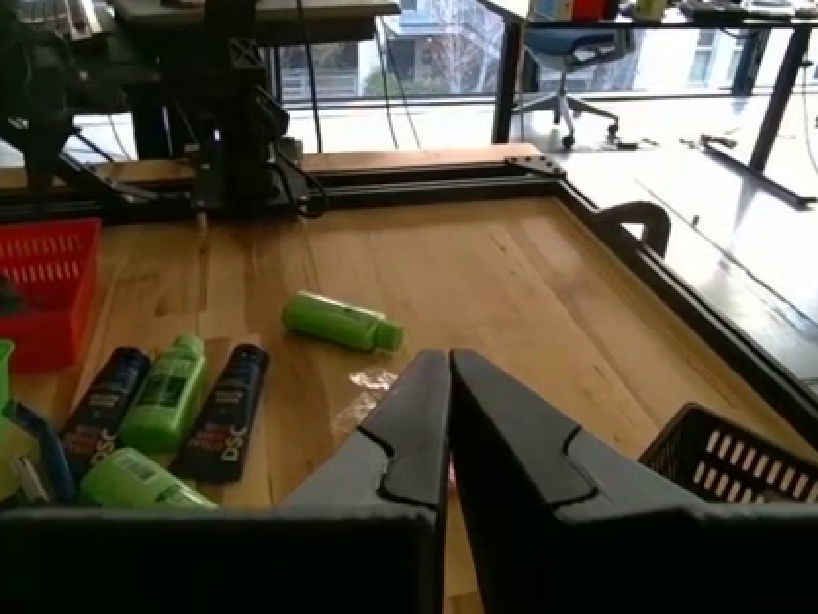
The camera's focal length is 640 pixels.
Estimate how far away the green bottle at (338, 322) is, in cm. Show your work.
Physical size ≈ 10.1 cm
Endpoints: (284, 307), (402, 341)
Size in the image = √((402 − 284)² + (341 − 307)²) = 123 px
Distance = focal length × physical size / size in the image = 640 × 10.1 / 123 = 52.6 cm
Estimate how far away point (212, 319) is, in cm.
53.3
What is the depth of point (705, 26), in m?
2.385
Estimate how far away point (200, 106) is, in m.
0.653
